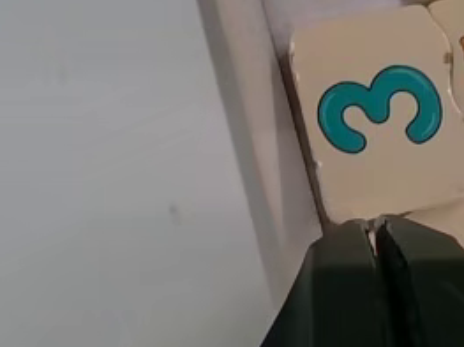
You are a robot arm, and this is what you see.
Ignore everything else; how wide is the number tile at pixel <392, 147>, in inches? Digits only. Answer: 1.0
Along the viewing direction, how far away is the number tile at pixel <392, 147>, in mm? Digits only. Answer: 120
